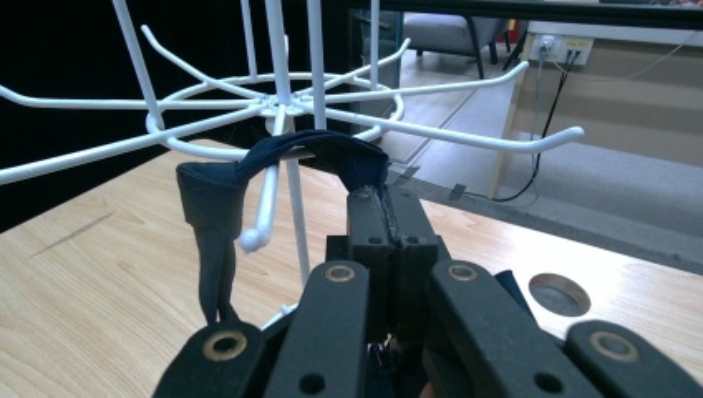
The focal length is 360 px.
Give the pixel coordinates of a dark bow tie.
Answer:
(213, 199)

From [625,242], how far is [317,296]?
1.617 m

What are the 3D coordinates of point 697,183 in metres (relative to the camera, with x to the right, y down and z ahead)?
(1.562, -0.069, 1.615)

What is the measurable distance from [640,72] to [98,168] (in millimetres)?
1606

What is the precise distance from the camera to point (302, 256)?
195 millimetres

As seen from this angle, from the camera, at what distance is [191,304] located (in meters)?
0.315

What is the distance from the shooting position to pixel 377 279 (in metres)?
0.083

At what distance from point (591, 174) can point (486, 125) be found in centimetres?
63.9

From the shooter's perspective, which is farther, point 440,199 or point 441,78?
point 441,78

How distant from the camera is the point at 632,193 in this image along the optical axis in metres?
1.566

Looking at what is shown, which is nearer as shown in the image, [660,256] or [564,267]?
[564,267]

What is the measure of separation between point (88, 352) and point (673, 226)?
1.818 metres

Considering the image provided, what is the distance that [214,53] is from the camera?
1.295 m

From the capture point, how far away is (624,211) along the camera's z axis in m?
1.461

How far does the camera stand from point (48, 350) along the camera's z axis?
0.281 metres

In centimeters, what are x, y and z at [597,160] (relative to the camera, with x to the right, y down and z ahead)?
(124.5, -19.5, 180.3)

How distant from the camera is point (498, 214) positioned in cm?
147.2

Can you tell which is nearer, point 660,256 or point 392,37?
point 660,256
